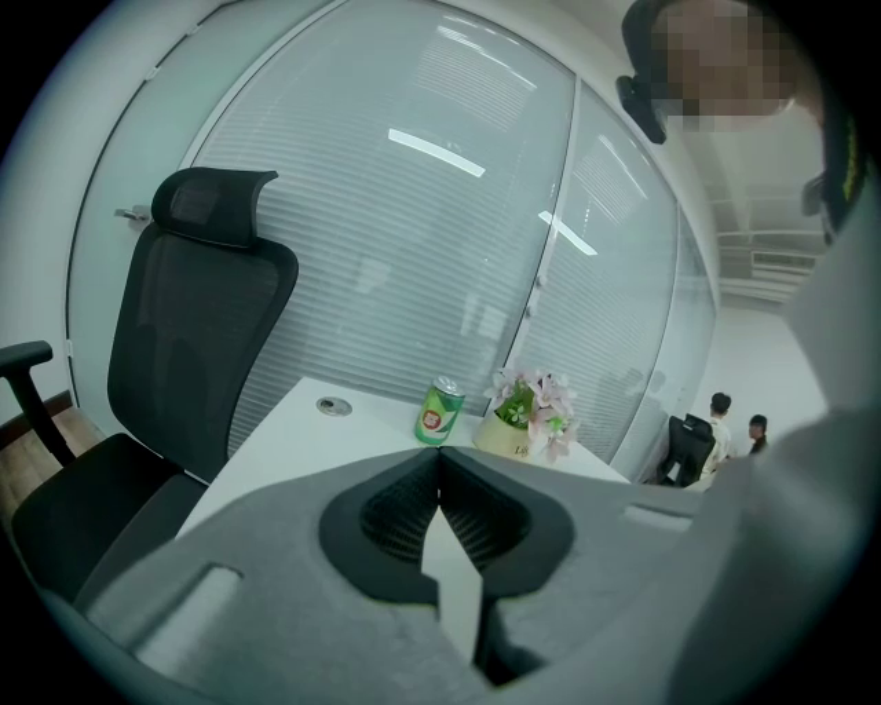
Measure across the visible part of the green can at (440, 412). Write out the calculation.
True span ≈ 5.8 cm
Endpoints: (423, 404), (454, 418)
Span in the image = √((454 − 423)² + (418 − 404)²) = 34 px
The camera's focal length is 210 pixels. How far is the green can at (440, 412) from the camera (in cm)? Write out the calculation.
Distance = focal length × true span / span in the image = 210 × 5.8 / 34 = 35.8 cm
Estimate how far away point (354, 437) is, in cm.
29.6
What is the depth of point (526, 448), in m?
0.364
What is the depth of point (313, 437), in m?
0.255
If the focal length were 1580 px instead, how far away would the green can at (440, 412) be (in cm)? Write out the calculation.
Distance = focal length × true span / span in the image = 1580 × 5.8 / 34 = 269.5 cm
